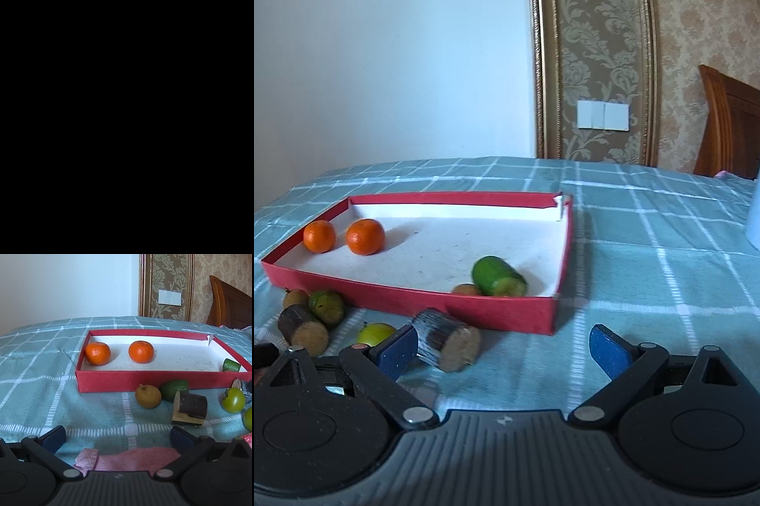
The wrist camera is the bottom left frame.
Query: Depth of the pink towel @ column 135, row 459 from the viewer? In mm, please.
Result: 117 mm.
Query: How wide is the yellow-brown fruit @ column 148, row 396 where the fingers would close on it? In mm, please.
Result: 31 mm.
